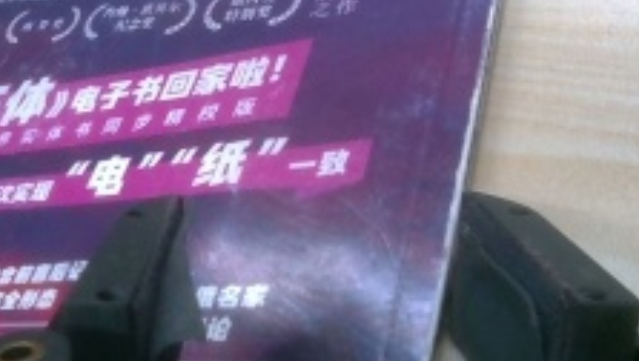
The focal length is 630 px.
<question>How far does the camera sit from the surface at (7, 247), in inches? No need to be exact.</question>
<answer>It's roughly 6 in from the lens.</answer>
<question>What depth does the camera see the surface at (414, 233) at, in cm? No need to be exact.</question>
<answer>10 cm.</answer>
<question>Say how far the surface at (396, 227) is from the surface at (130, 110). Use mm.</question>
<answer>Straight line: 90 mm.</answer>
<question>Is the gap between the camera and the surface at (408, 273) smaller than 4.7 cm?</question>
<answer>No</answer>
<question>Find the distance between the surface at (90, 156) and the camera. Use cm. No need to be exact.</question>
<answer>I'd estimate 16 cm.</answer>
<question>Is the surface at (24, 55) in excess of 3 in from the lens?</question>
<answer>Yes</answer>
